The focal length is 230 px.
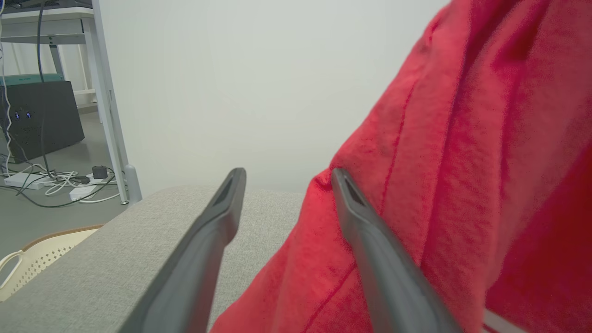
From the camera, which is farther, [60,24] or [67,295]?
[60,24]

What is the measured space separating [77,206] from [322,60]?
3.903ft

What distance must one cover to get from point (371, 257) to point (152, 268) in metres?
0.295

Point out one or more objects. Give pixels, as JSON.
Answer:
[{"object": "garment", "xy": [462, 162]}]

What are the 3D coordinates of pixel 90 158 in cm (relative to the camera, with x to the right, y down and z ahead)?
(-130.8, -1.4, 138.8)

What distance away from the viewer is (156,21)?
2.039ft

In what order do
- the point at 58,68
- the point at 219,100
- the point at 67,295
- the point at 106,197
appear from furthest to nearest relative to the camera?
the point at 58,68 → the point at 106,197 → the point at 219,100 → the point at 67,295

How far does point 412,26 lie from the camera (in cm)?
55.4

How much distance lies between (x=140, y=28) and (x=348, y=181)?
818 millimetres

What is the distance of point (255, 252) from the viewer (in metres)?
0.293

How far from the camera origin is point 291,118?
0.677 meters

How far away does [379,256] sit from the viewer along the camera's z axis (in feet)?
0.212

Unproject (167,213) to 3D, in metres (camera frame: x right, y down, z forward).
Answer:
(-0.215, 0.088, 0.375)

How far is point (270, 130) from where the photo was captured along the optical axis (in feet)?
2.291

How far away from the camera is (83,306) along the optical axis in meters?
0.215

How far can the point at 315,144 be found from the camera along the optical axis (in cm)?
69.6

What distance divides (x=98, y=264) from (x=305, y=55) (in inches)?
23.75

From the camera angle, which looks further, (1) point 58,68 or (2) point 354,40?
(1) point 58,68
